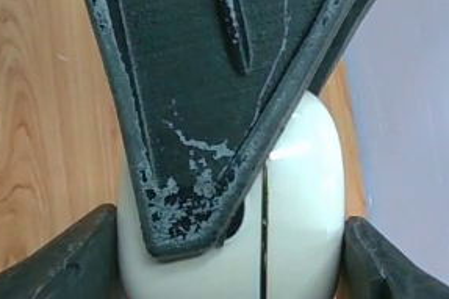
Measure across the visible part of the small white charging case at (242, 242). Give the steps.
Real size: about 4.6 cm
Edges: (126, 298), (344, 195)
Size in the image = sqrt((344 - 126)^2 + (298 - 195)^2) = 241 px
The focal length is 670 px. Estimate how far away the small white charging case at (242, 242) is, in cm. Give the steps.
Depth = focal length * real size / size in the image = 670 * 4.6 / 241 = 12.8 cm
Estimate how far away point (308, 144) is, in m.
0.126
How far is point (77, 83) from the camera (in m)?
0.474
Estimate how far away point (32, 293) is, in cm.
9.7
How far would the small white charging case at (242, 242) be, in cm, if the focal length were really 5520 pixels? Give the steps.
Depth = focal length * real size / size in the image = 5520 * 4.6 / 241 = 105.4 cm
